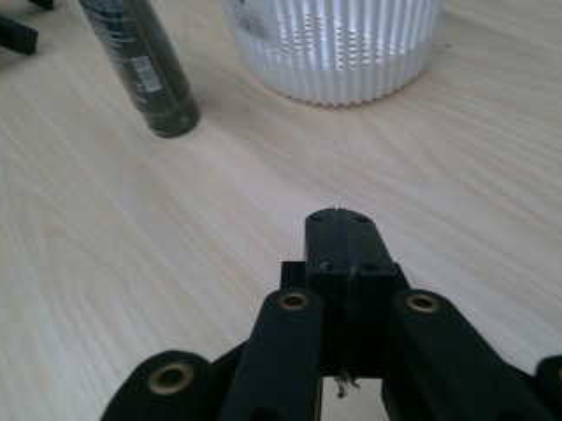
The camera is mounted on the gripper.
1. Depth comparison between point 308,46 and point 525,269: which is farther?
point 308,46
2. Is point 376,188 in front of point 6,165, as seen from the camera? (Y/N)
Y
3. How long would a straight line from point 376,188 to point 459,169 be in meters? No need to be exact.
0.05
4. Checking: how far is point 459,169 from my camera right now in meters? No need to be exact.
0.21
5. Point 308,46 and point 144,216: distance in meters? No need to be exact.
0.14
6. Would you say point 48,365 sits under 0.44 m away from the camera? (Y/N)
Y
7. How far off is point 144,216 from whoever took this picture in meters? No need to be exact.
0.23
